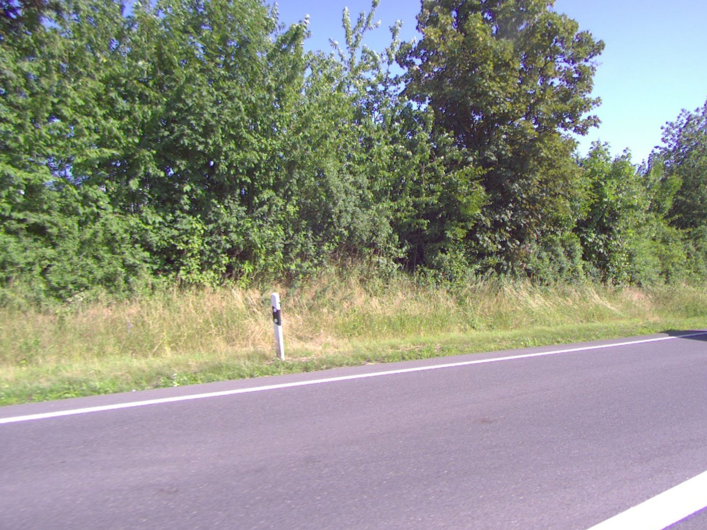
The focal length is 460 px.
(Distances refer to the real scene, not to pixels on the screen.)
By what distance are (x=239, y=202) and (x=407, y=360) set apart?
5919 millimetres

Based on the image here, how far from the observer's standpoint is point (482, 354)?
843 cm

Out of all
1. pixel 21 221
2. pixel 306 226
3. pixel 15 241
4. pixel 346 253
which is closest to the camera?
pixel 15 241

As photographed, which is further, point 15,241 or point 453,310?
point 453,310

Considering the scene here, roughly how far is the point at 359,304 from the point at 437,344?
99.0 inches

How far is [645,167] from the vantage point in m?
25.8

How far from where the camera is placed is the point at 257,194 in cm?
1119

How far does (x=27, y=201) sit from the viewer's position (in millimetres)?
8353

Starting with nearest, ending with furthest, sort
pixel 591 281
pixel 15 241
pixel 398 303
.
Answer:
pixel 15 241 < pixel 398 303 < pixel 591 281

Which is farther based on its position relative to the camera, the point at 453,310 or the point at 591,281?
the point at 591,281

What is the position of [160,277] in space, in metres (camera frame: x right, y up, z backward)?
(-4.09, -0.24, -9.62)

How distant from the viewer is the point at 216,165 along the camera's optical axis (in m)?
9.92

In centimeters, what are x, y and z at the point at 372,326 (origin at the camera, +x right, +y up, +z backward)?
(40, -130, -1028)

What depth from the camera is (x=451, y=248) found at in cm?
1447

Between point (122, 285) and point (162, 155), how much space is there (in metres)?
2.94

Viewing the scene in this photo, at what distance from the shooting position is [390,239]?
13.4 metres

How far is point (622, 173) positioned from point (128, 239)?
17753 mm

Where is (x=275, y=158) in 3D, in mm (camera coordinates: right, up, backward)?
(-1977, 2568, -11605)

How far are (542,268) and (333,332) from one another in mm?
9263

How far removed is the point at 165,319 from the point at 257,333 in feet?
5.63

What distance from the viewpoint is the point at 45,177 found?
809 centimetres

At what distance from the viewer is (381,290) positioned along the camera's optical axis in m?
12.5
